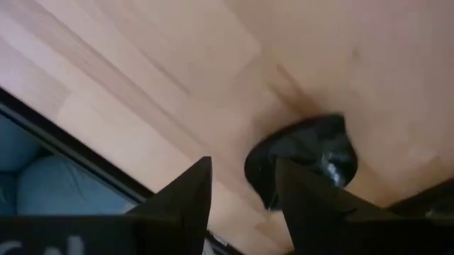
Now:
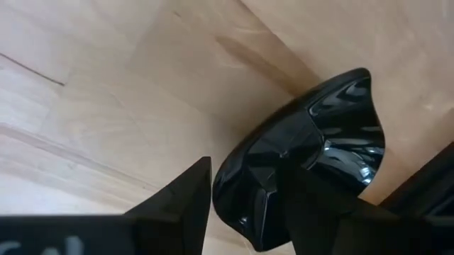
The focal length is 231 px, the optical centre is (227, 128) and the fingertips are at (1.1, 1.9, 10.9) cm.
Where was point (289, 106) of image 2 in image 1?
[296, 125]
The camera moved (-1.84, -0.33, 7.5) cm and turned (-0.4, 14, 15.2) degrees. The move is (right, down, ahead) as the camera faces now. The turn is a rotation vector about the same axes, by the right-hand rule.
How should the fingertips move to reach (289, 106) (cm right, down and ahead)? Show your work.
Match in image 1: (296, 125)
Lens distortion: small
Without the rotation = (296, 125) rotated by (0.4, -14, -15.2) degrees = (235, 114)
Shift in x = 235 − 289 = -54 px
Pixels from centre = 235 − 227 = 8 px
Depth = (focal length × move right − pixels from centre × move ahead) ÷ shift = (231 × (-1.84) − 8 × 7.5) ÷ (-54) = (-425.04 − 60) ÷ (-54) = -485.04 ÷ (-54) = 9.0 cm
Right of the camera = (x − centre x) × depth ÷ focal length = (289 − 227) × 9.0 ÷ 231 = 2.4 cm
Down from the camera = (y − centre y) × depth ÷ focal length = (106 − 128) × 9.0 ÷ 231 = -0.9 cm
From the fingertips = (right, down, depth) − fingertips = (2.4, -0.9, 9.0) − (1.1, 1.9, 10.9) = (1.3, -2.8, -1.9) cm
Between the fingers? no
